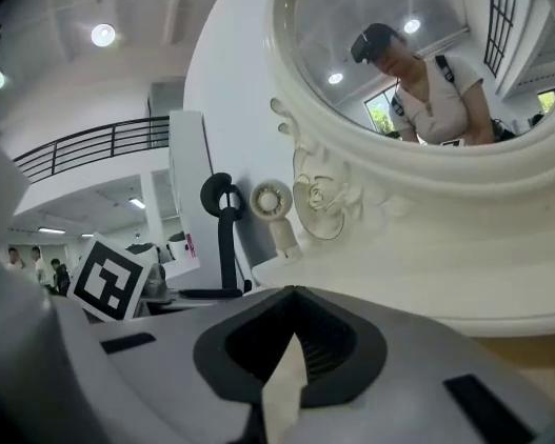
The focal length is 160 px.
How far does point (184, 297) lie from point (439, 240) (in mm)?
307

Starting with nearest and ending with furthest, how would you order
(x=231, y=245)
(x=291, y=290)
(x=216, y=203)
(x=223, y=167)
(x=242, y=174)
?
1. (x=291, y=290)
2. (x=231, y=245)
3. (x=216, y=203)
4. (x=242, y=174)
5. (x=223, y=167)

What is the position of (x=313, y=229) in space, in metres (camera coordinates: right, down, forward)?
(0.071, 0.016, 0.309)

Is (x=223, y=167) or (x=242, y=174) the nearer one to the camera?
(x=242, y=174)

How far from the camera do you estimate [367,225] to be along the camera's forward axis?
0.699 ft

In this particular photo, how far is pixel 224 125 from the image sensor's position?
701 millimetres

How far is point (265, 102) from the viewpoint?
1.243 feet

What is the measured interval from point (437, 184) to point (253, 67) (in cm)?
57.9

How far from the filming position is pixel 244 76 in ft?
1.421

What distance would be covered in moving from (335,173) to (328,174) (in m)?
0.014

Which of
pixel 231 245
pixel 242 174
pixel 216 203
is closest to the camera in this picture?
pixel 231 245

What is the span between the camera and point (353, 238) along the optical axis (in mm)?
240

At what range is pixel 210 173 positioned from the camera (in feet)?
3.706

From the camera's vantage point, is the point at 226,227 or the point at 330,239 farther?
the point at 226,227

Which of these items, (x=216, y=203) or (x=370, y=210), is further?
(x=216, y=203)

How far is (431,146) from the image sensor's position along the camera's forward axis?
0.358ft

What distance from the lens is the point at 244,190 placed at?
2.213 ft

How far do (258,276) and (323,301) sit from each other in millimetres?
188

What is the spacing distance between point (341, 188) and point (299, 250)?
0.443 feet

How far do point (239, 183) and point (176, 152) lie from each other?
73.2 centimetres

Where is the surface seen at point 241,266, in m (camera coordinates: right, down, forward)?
(-0.237, 0.294, 1.029)

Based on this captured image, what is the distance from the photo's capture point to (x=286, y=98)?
255mm

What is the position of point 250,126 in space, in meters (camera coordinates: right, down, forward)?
(-0.099, -0.326, 0.495)
